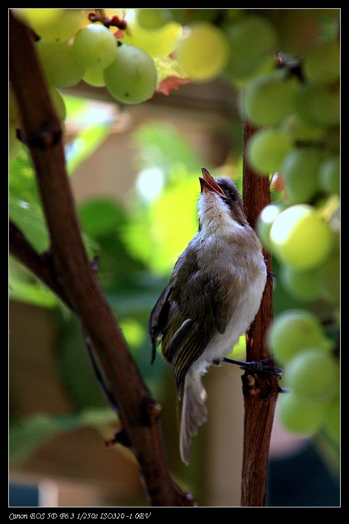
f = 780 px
true width of the small bird near (208, 298) (cm): 5
